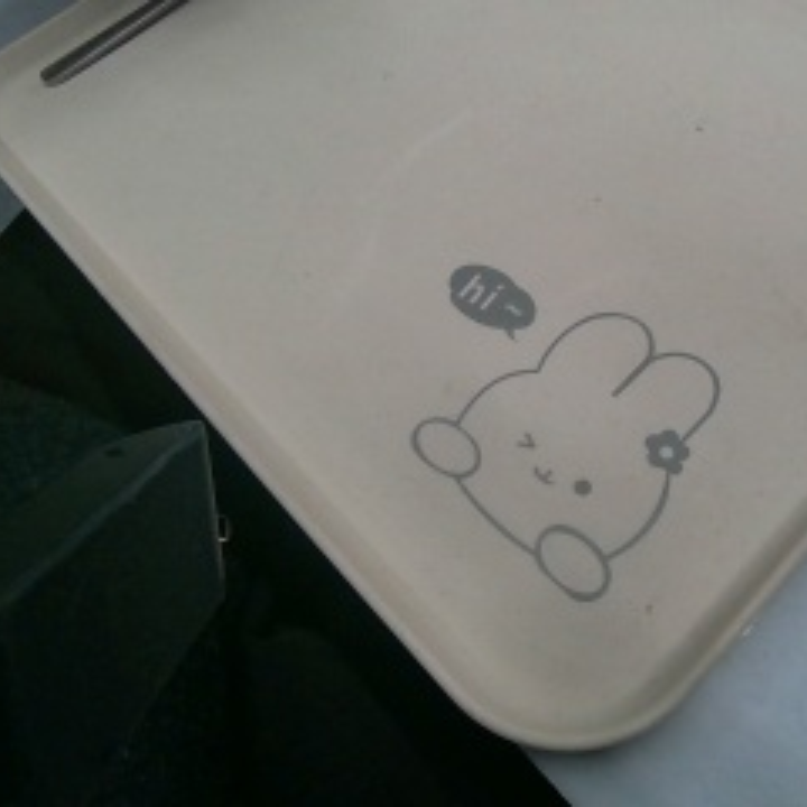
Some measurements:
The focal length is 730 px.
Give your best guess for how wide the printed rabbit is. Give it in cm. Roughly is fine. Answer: about 7 centimetres
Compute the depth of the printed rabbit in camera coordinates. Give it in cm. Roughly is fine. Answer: about 20 centimetres
